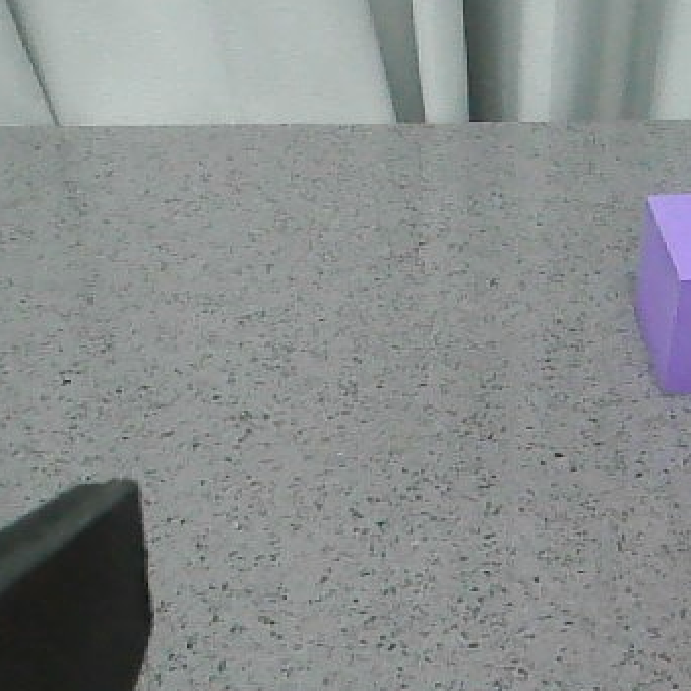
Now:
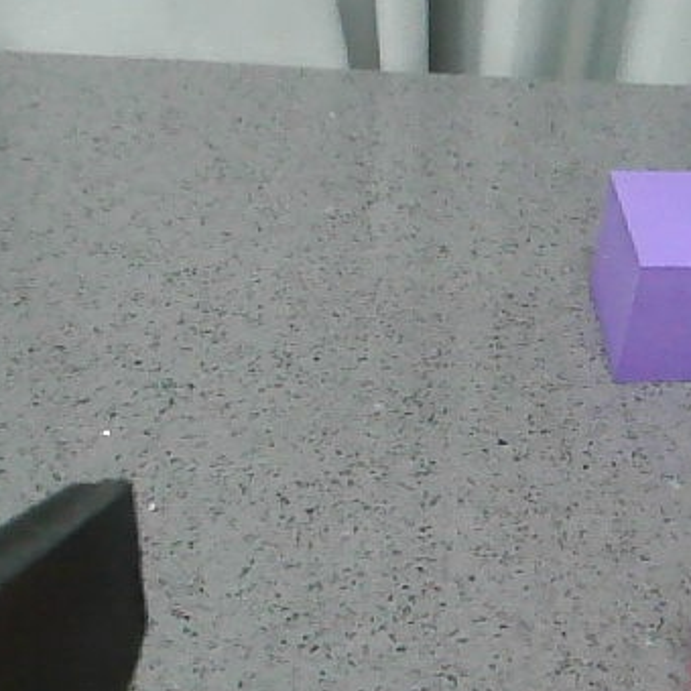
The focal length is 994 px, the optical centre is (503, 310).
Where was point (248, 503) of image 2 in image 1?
[324, 518]
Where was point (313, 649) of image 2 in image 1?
[391, 647]
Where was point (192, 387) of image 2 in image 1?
[266, 417]
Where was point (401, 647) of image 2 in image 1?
[473, 644]
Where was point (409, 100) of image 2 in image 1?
[454, 148]
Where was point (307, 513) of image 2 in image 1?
[379, 525]
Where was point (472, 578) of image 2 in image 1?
[536, 579]
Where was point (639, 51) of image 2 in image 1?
[670, 88]
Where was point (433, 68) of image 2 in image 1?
[475, 118]
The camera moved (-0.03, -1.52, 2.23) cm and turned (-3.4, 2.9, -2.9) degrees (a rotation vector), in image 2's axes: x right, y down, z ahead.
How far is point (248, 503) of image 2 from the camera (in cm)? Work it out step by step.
Match in image 1: (324, 518)
Lens distortion: small
Without the rotation = (324, 518) rotated by (3.4, -2.9, 2.9) degrees = (265, 448)
Shift in y = 448 - 503 = -55 px
Pixels from centre = 448 - 310 = 138 px
Depth = (focal length * move down - pixels from centre * move ahead) / shift = (994 * (-1.52) - 138 * 2.23) / (-55) = (-1510.88 - 307.74) / (-55) = -1818.62 / (-55) = 33.1 cm
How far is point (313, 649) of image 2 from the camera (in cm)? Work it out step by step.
Match in image 1: (391, 647)
Lens distortion: small
Without the rotation = (391, 647) rotated by (3.4, -2.9, 2.9) degrees = (327, 577)
Shift in y = 577 - 649 = -72 px
Pixels from centre = 577 - 310 = 267 px
Depth = (focal length * move down - pixels from centre * move ahead) / shift = (994 * (-1.52) - 267 * 2.23) / (-72) = (-1510.88 - 595.41) / (-72) = -2106.29 / (-72) = 29.3 cm
